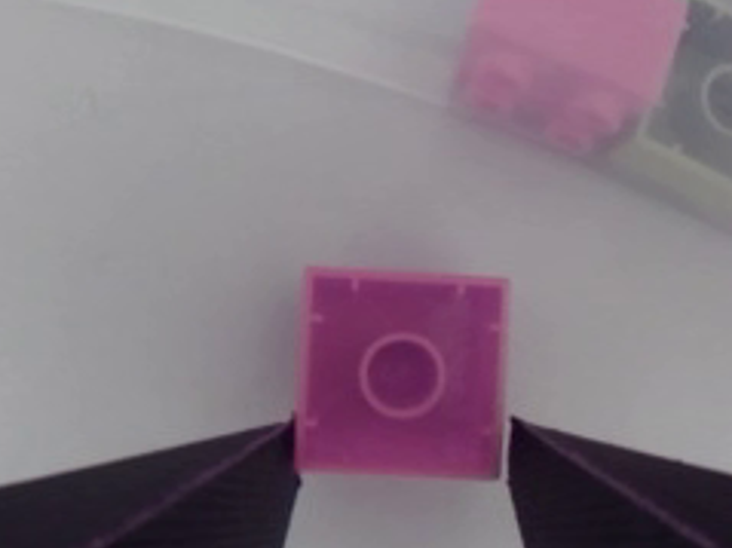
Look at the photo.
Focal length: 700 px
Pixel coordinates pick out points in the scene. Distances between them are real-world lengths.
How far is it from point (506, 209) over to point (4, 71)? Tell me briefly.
approx 0.109 metres
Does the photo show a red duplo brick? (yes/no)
yes
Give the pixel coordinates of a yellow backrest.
This photo doesn't show any yellow backrest.
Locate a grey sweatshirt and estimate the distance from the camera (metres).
I'd need a view that shows the grey sweatshirt, and this one doesn't.
